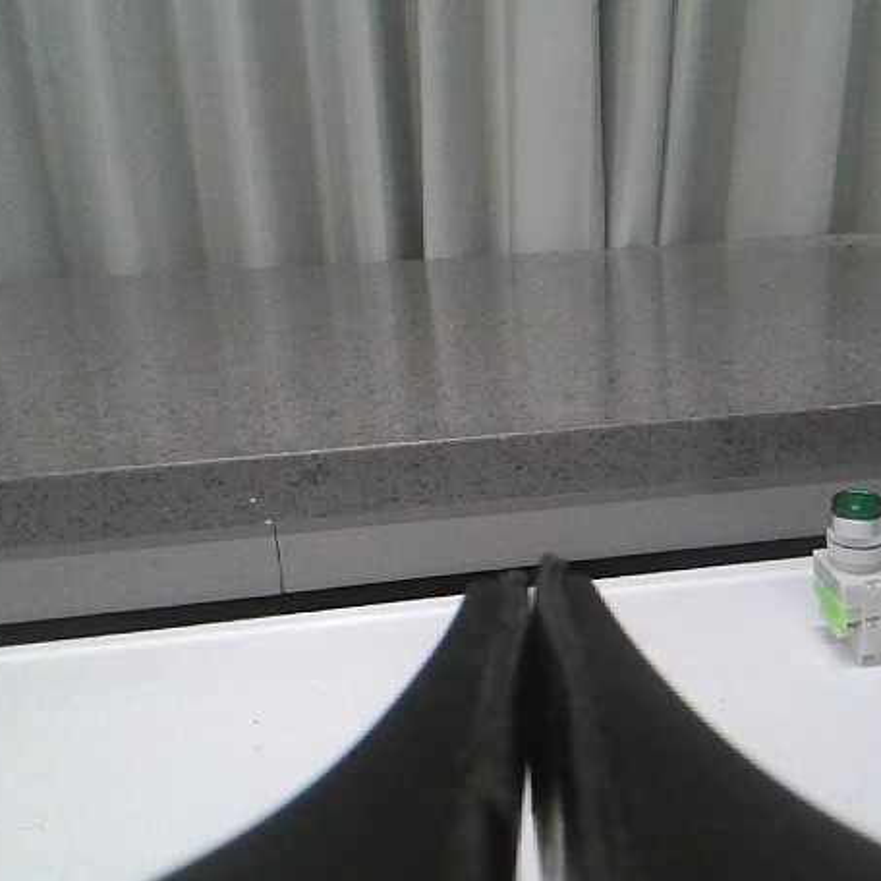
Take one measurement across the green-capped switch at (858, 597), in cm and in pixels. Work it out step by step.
Real size ≈ 8.5 cm
Edges: (858, 489), (858, 663)
Size in the image = 663 - 489 = 174 px
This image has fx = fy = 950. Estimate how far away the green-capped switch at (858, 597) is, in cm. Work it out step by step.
Distance = focal length * real size / size in the image = 950 * 8.5 / 174 = 46.4 cm
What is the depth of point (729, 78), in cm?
114.7
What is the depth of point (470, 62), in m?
1.071
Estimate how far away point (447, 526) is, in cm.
53.8
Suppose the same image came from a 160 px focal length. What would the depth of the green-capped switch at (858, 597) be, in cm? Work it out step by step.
Distance = focal length * real size / size in the image = 160 * 8.5 / 174 = 7.8 cm
